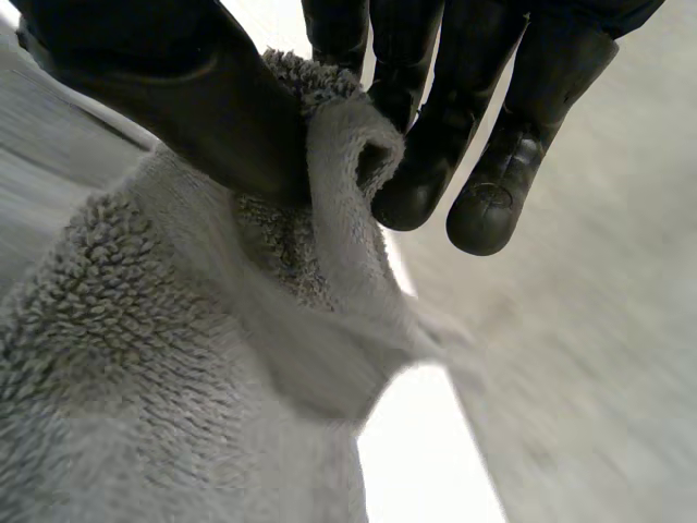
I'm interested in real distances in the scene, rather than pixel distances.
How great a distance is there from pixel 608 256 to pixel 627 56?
265 mm

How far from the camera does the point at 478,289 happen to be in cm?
59.7

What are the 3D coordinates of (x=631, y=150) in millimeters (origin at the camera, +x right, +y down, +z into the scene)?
(358, -134, 531)

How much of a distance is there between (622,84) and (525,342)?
0.356 m

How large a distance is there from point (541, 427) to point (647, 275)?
0.729 ft

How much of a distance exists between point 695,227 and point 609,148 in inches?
5.31

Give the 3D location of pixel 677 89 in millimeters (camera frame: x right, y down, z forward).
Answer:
(404, -204, 515)

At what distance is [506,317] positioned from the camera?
1.874ft

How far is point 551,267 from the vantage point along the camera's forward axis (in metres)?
0.555

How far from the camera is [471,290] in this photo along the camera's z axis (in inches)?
23.71

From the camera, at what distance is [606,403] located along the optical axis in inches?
19.61

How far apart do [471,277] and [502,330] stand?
84 mm

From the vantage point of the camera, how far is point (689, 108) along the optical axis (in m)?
0.506

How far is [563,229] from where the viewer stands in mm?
555

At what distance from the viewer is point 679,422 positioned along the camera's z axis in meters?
0.462

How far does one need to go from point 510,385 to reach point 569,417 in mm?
75

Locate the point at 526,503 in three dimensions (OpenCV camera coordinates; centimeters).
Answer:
(22.3, 30.1, 52.0)

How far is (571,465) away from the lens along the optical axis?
504mm
